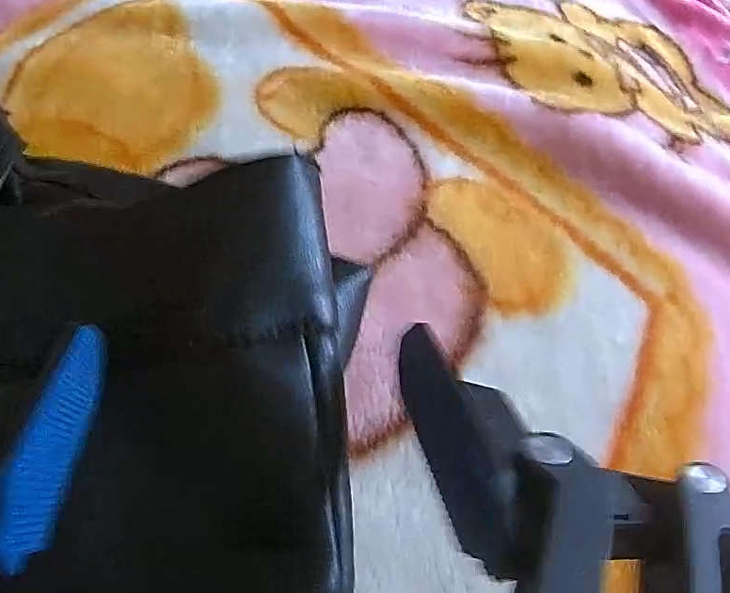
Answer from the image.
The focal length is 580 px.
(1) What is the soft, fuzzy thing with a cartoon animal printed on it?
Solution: It is a plush blanket with a colourful printed pattern.
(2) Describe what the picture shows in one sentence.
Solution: A shiny black leather-like item lies on a pink, white and orange patterned blanket, with the dark and blue fingers of a gripper reaching in from the edges.
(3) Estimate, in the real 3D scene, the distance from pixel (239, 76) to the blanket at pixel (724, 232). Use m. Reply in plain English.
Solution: Straight line: 0.262 meters.
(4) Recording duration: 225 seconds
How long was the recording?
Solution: 225 seconds
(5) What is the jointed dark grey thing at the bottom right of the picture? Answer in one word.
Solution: Gripper
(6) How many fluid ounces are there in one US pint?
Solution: There are 16 US fluid ounces in one US pint.
